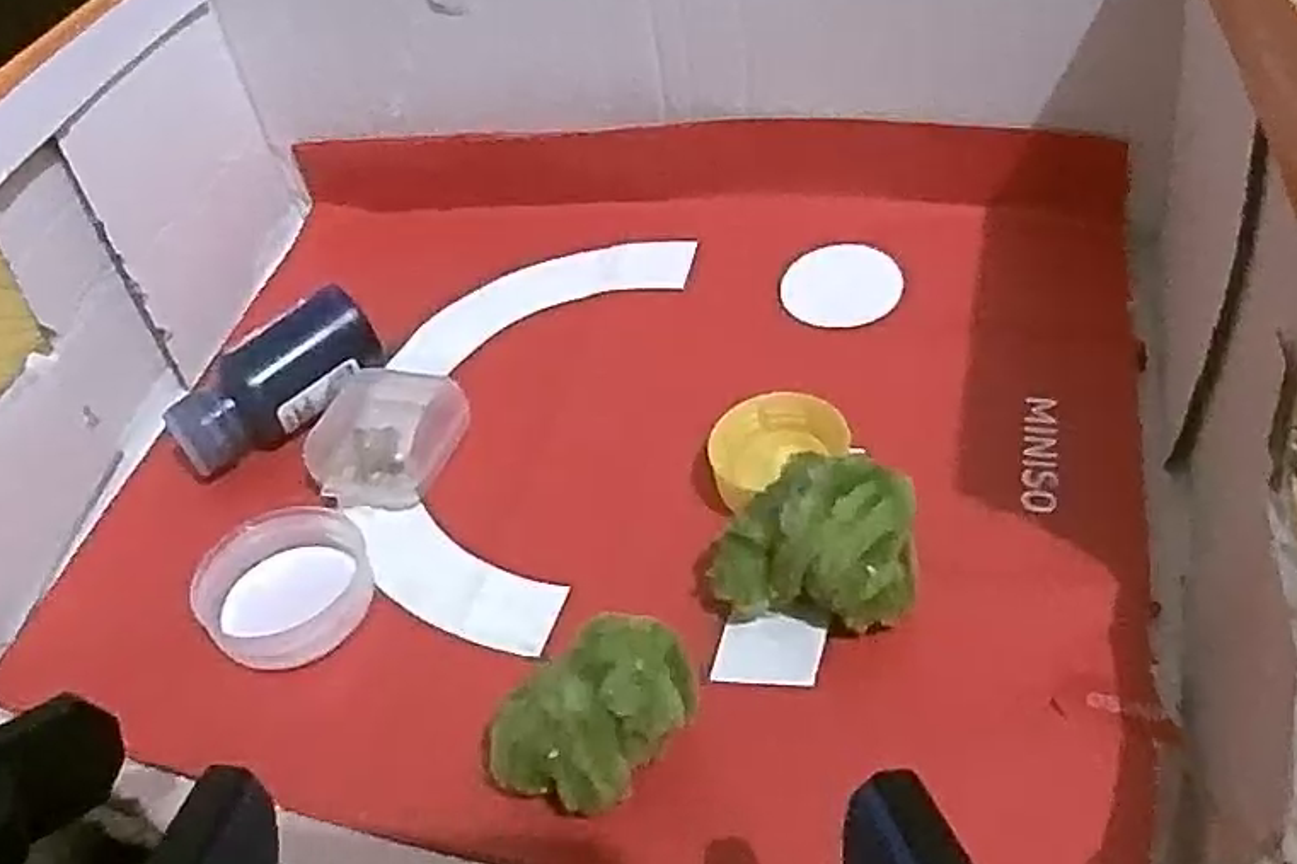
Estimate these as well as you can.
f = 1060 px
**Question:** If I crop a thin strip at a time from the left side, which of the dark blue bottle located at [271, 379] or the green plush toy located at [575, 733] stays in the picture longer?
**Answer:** the green plush toy

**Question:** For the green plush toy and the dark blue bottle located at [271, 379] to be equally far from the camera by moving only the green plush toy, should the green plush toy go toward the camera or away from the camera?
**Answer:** away from the camera

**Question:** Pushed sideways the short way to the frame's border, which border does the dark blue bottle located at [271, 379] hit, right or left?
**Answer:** left

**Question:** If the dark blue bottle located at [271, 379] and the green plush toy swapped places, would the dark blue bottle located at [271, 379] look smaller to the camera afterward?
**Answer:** no

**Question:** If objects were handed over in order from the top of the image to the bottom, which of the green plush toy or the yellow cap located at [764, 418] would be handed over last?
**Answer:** the green plush toy

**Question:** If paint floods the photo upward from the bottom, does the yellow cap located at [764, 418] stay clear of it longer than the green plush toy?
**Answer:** yes

